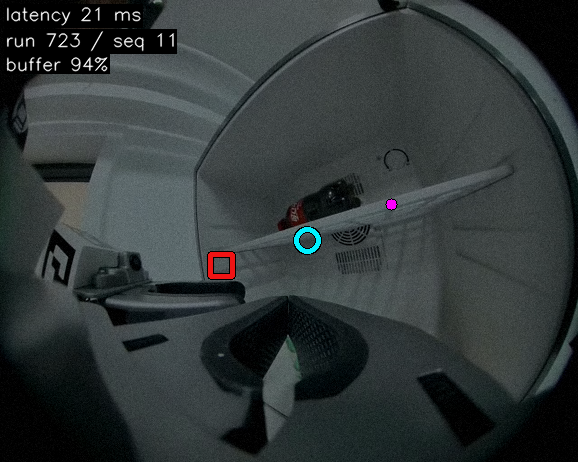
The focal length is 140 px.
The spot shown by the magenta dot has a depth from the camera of 79 millimeters.
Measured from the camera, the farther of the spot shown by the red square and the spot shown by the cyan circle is the spot shown by the cyan circle.
